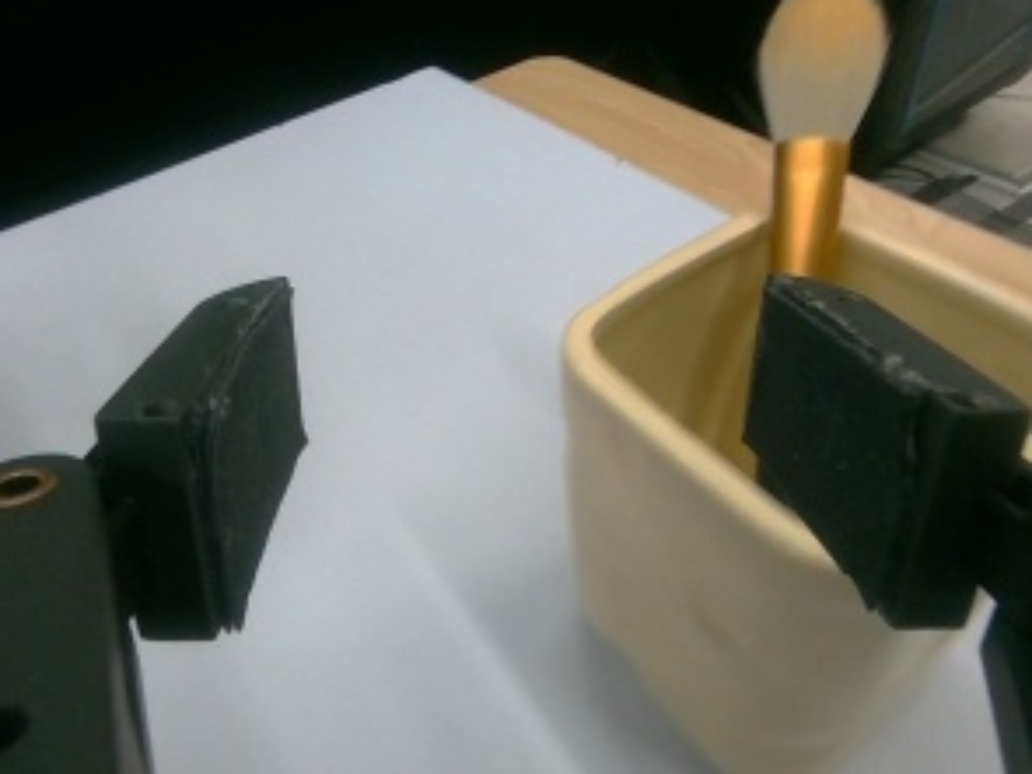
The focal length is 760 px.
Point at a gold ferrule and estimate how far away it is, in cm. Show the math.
Position in the image: (809, 176)
Edges: (773, 202), (842, 210)
Size in pixels = √((842 − 773)² + (210 − 202)²) = 69 px
Physical size ≈ 1.6 cm
Depth = focal length × physical size / size in pixels = 760 × 1.6 / 69 = 17.6 cm
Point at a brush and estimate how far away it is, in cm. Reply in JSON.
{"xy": [823, 43], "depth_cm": 16.7}
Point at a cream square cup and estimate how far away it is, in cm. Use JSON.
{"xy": [778, 674], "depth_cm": 14.4}
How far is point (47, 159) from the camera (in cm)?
54.0
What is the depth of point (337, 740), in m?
0.21
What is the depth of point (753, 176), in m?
0.44
